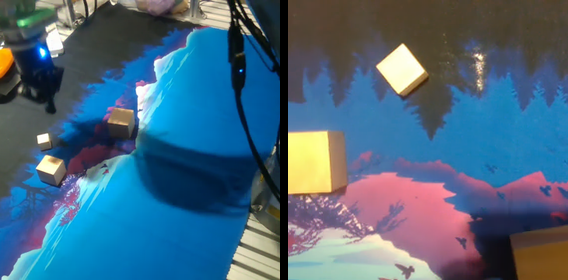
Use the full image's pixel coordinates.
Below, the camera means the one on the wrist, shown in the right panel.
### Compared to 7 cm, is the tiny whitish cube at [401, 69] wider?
nope

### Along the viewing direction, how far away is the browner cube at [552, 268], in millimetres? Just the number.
372

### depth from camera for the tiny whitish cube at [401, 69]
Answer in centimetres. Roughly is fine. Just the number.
38

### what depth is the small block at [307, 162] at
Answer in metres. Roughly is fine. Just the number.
0.37

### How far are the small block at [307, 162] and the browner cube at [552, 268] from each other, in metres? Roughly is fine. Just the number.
0.22

